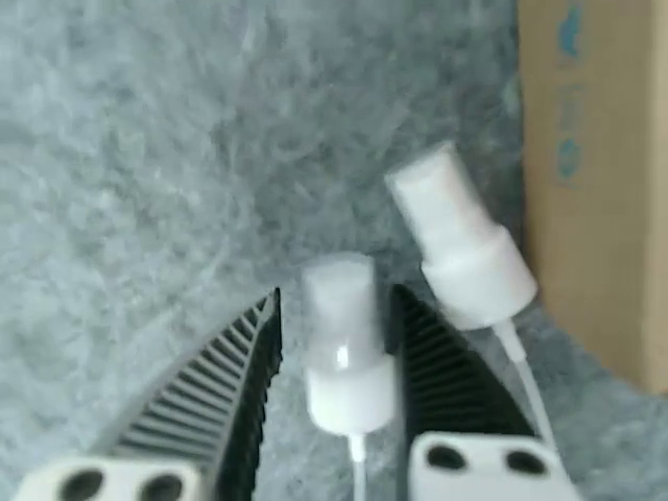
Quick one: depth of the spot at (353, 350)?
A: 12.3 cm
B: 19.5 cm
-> A: 12.3 cm
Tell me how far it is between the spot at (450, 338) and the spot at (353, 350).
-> 2.6 cm
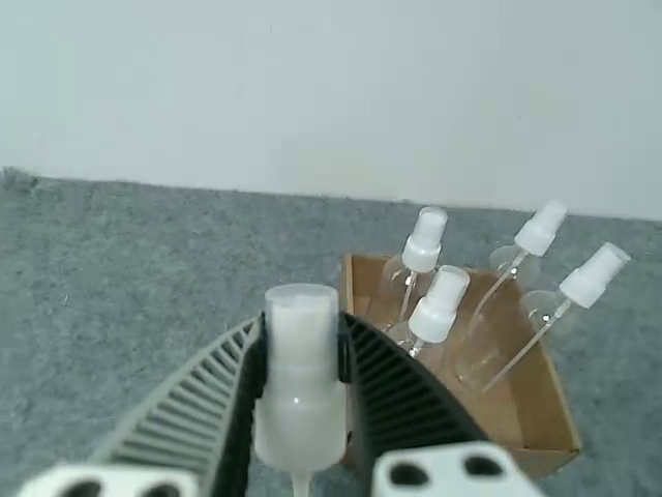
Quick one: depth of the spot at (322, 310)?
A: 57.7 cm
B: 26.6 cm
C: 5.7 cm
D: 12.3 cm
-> D: 12.3 cm
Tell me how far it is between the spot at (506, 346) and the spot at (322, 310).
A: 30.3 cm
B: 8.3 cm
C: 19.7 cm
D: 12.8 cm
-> A: 30.3 cm
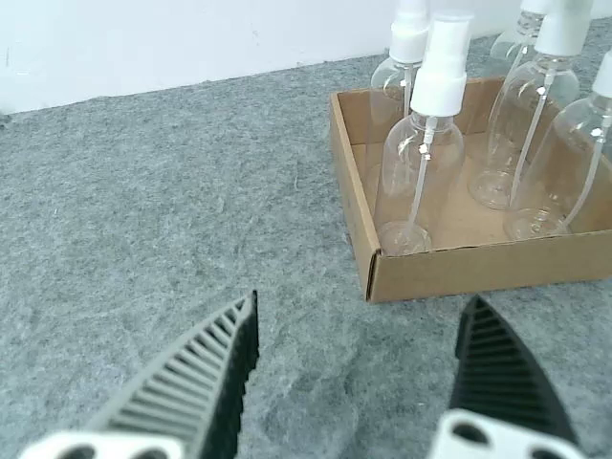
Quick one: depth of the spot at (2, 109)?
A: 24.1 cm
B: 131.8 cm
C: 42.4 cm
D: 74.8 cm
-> C: 42.4 cm
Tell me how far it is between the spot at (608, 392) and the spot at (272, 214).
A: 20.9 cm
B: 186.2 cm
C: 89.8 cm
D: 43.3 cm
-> A: 20.9 cm
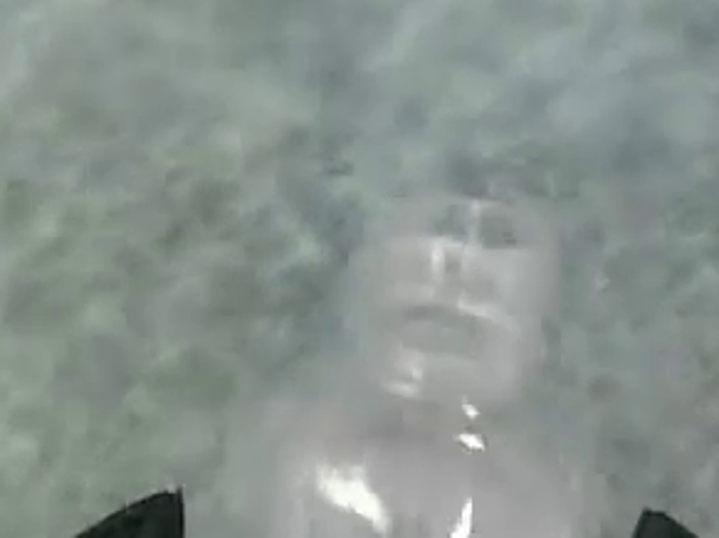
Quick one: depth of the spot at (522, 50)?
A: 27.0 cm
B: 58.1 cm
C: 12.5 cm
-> C: 12.5 cm
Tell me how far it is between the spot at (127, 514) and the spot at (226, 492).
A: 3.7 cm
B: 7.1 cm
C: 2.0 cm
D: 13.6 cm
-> C: 2.0 cm
